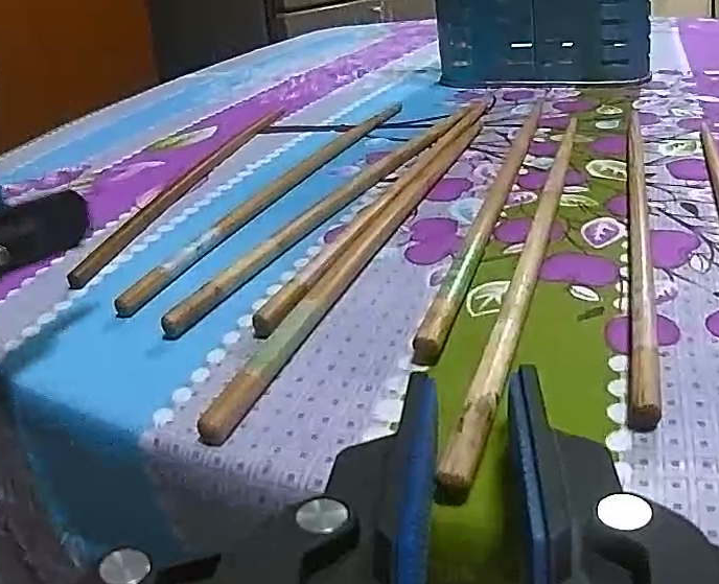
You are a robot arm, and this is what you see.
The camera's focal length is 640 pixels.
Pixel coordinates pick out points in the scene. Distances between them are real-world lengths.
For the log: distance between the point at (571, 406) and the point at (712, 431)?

~3.1 cm

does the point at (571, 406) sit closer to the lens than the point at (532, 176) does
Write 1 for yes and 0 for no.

1

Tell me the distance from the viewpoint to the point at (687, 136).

~27.1 cm

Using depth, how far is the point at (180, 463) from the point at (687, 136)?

~26.2 cm

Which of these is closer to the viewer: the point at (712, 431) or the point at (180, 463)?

the point at (712, 431)

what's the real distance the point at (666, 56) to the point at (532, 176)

~30.3 cm

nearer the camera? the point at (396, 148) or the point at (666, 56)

the point at (396, 148)

